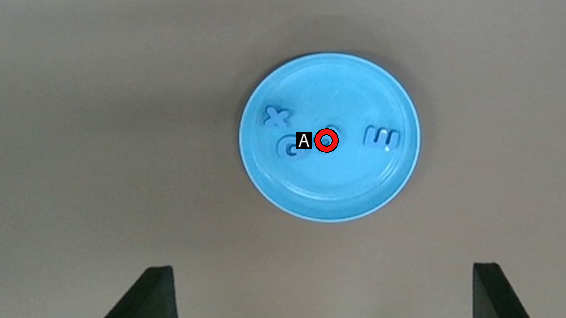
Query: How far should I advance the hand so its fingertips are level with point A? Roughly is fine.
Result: 16 in
